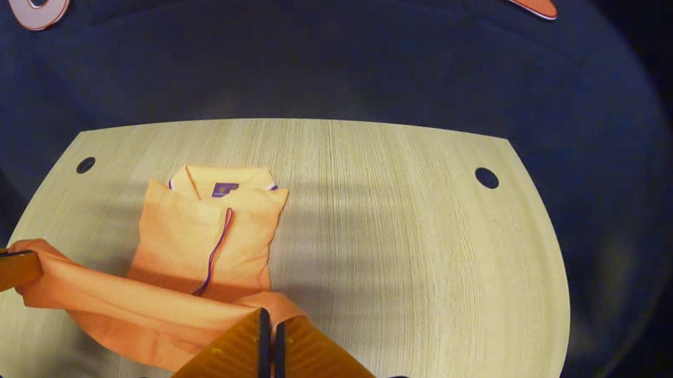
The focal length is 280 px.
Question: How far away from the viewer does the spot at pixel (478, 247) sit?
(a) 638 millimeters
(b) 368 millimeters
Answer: (b)

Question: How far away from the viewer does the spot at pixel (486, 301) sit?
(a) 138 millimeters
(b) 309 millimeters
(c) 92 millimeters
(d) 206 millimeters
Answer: (b)

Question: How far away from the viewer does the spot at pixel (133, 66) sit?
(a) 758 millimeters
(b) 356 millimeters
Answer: (b)

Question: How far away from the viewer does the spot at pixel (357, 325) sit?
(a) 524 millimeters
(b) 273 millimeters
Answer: (b)

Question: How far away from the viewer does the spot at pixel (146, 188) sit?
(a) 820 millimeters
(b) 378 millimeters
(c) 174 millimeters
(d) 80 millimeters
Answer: (b)

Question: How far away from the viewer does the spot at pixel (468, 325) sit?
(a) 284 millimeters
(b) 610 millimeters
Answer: (a)

